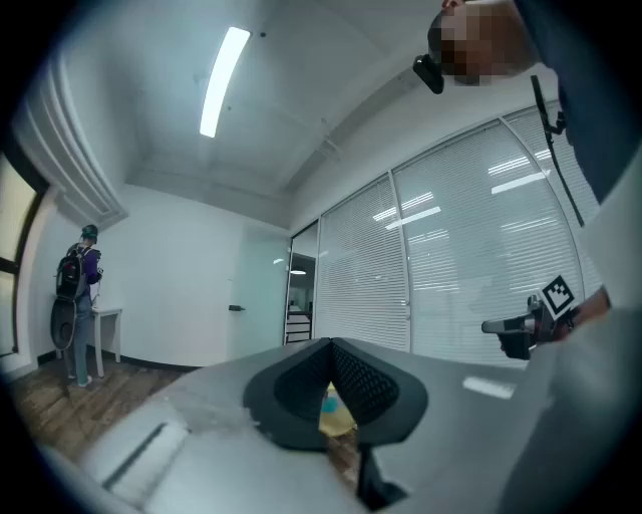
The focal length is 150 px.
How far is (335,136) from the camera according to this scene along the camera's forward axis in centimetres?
199.6

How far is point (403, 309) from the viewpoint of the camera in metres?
1.009

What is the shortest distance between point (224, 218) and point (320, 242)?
1.638m

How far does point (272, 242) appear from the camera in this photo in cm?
260.2

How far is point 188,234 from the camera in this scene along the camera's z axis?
5.885 feet

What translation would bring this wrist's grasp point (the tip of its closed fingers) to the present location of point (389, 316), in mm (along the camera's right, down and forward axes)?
(512, 405, 976)

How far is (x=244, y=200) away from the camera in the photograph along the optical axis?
2564 mm

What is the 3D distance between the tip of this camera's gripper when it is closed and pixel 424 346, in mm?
1131

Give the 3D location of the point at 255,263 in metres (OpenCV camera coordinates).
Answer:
(-1.111, 0.088, 2.354)

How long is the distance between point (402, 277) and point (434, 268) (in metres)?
0.246

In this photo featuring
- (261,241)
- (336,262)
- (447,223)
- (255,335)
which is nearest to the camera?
(447,223)

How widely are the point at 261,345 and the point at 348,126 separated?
11.981ft

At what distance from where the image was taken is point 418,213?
1.053 m

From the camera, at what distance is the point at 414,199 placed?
1.091 m

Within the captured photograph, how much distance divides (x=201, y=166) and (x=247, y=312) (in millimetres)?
2655

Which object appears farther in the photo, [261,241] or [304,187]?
[304,187]

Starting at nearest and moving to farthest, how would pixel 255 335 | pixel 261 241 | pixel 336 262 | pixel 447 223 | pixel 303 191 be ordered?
pixel 447 223
pixel 336 262
pixel 255 335
pixel 261 241
pixel 303 191

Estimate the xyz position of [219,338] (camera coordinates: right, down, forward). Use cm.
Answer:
(-150.4, 116.9, 178.7)

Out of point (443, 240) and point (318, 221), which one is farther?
point (318, 221)

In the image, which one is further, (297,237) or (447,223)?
(297,237)

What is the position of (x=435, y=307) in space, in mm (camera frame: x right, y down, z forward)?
(747, 329, 844)

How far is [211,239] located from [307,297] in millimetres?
2152

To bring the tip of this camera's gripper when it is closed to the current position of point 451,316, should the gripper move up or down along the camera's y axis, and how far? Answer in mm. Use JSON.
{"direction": "down", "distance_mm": 316}

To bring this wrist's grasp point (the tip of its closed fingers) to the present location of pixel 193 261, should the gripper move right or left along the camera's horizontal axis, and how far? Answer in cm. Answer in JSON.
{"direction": "left", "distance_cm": 188.2}

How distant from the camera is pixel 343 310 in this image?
4.837 ft

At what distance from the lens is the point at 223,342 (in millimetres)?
1803

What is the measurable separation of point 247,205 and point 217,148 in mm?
1171
